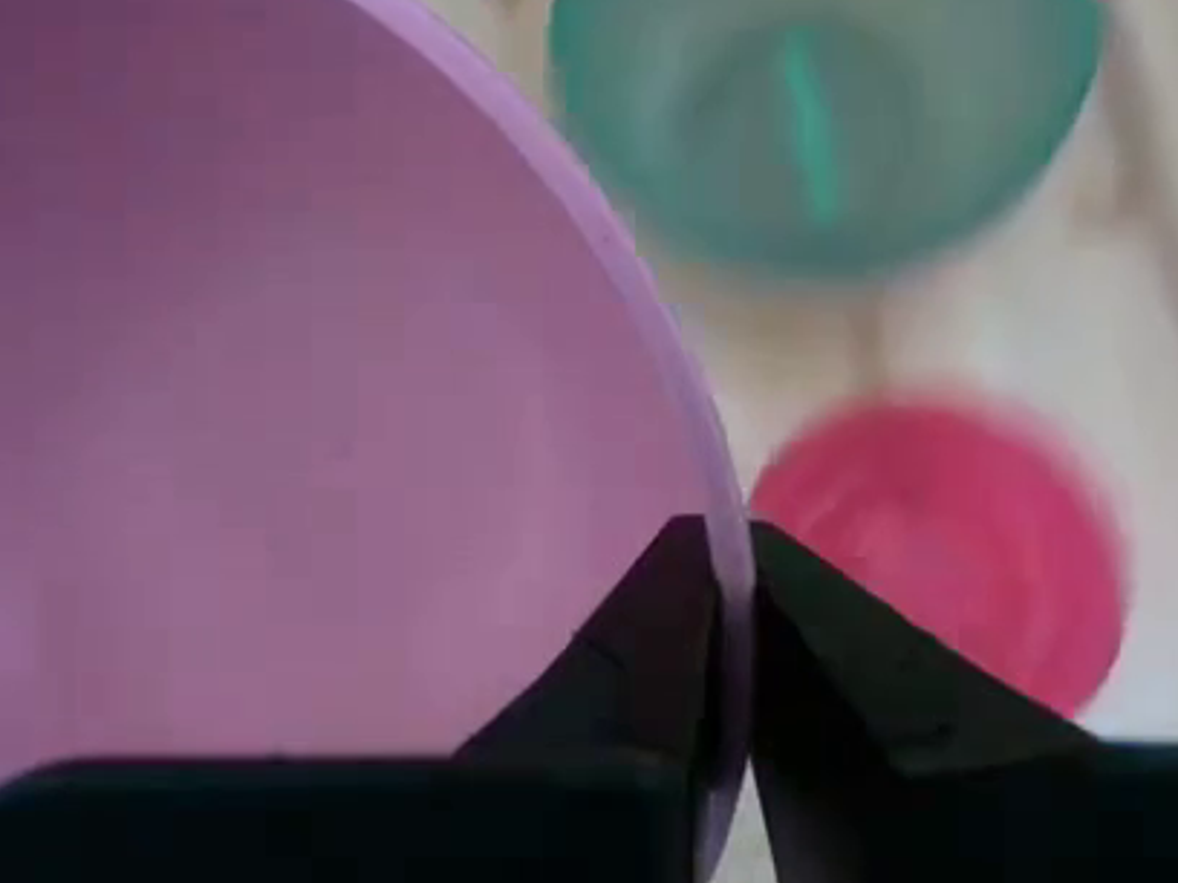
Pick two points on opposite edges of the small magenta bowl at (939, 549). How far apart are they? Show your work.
Physical size ≈ 11.8 cm
Edge pixels: (821, 420), (1123, 629)
Size in the image = √((1123 - 821)² + (629 - 420)²) = 367 px
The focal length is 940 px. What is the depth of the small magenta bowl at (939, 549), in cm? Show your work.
Distance = focal length × physical size / size in the image = 940 × 11.8 / 367 = 30.2 cm
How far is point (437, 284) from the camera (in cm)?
12.1
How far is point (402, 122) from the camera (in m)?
0.11
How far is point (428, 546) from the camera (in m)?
0.14
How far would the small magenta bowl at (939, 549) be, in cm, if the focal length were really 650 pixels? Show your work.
Distance = focal length × physical size / size in the image = 650 × 11.8 / 367 = 20.9 cm
